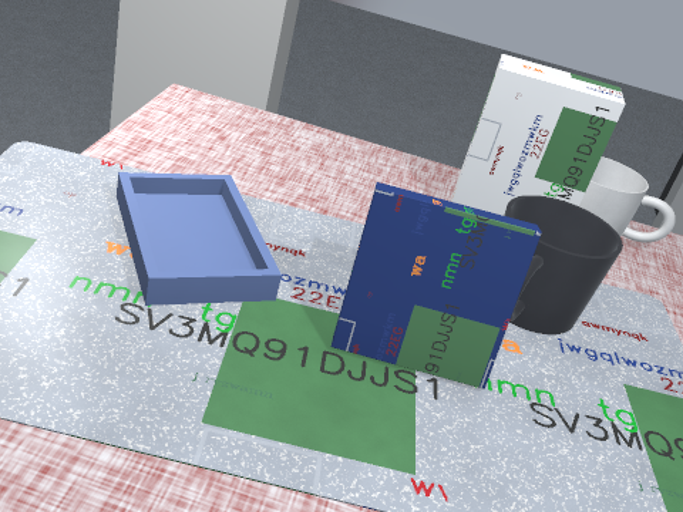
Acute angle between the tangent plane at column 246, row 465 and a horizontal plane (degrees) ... 0
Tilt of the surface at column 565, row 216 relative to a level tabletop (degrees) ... 85
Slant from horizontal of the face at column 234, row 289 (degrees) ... 90
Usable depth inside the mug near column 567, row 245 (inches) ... 3
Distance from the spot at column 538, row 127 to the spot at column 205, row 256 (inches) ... 12
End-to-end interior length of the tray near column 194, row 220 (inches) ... 5
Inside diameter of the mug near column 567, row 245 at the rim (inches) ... 3
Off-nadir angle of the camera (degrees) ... 59
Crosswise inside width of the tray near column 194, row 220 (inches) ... 3
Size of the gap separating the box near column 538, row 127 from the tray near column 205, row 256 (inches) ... 8
